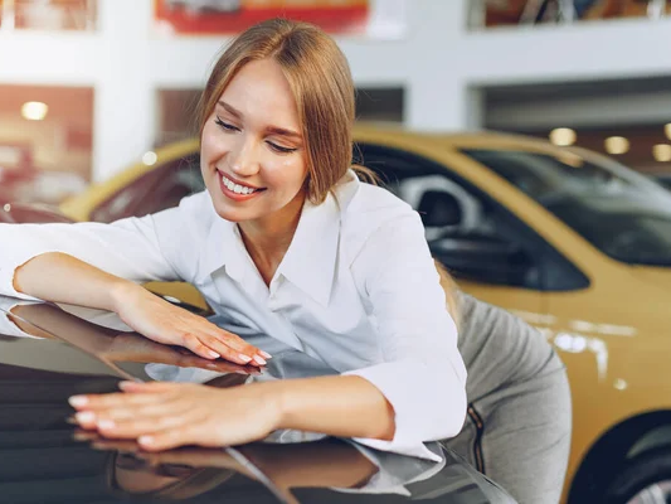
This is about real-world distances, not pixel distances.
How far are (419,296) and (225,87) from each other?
0.51m

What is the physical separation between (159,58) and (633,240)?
39.9 feet

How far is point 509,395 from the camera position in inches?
82.5

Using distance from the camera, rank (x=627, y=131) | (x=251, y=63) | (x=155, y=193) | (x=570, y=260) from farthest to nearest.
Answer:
(x=627, y=131), (x=155, y=193), (x=570, y=260), (x=251, y=63)

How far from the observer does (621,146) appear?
45.5 feet

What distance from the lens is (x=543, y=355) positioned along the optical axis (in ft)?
7.07

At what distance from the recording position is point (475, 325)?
2.10 metres

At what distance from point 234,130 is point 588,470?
1.73m

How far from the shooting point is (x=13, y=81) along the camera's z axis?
14715mm

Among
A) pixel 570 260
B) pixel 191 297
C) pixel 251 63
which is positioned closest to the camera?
pixel 251 63

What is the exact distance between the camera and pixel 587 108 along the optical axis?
13.3 meters

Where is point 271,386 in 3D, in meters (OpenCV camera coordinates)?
(-0.08, 0.17, 1.15)

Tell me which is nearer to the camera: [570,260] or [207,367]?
[207,367]

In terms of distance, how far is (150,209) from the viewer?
3892mm

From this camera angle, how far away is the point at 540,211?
3.17 m

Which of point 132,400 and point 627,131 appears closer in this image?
point 132,400

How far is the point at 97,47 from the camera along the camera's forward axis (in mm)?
14348

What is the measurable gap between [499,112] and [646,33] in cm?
280

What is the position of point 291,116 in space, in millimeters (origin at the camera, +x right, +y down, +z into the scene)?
(-74, -226, 1521)

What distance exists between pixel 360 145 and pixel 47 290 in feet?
6.59

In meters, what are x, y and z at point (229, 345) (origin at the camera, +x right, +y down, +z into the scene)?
(-0.16, 0.14, 1.39)

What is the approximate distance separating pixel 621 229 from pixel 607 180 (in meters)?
0.50

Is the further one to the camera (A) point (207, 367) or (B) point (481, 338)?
(B) point (481, 338)
